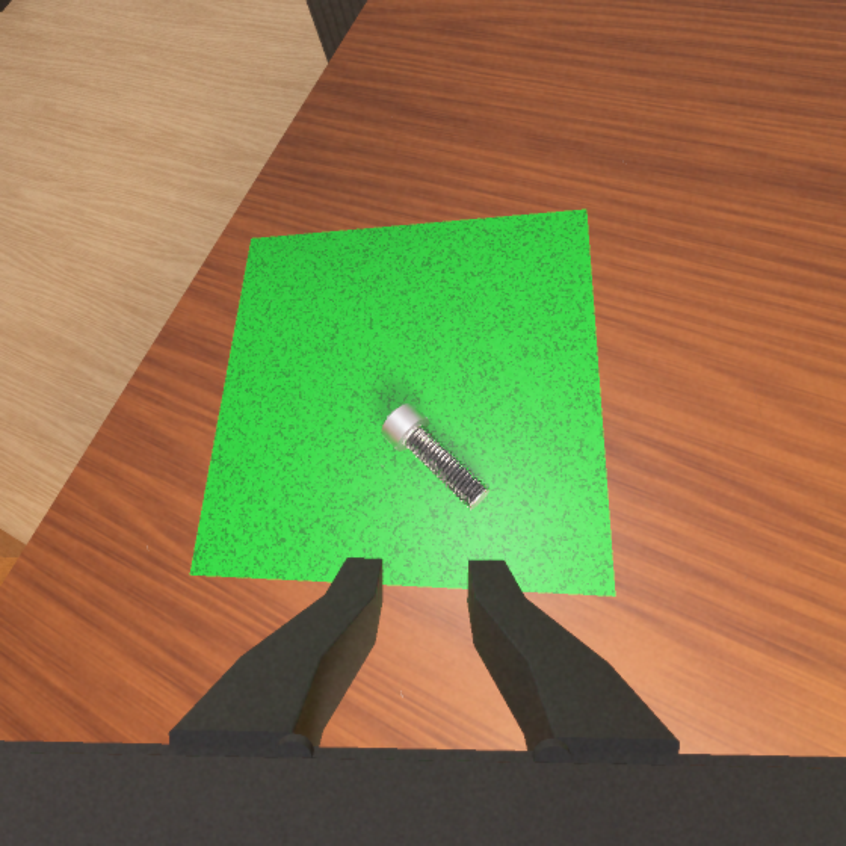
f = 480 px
Input: Say how far the tool tip is from the bolt at (x=438, y=460). [cm]
Output: 18.8 cm
Input: What is the surface at (x=683, y=417)'s position relative to the fingertips, in the tool frame? [cm]
Output: Right by 17.3 cm, up by 1.3 cm, forward by 19.8 cm
Input: Which way is the surface at (x=340, y=552) from the gripper, left or right?
Output: Left
Input: The surface at (x=150, y=550): left or right of the hand?
Output: Left
Input: Does the TCP fall short of the surface at (x=340, y=552) after 11 cm along its heading? (yes/no)
Output: Yes
Input: Forward gap along the tool axis between gripper tips and the surface at (x=150, y=550)? [cm]
Output: 21.3 cm
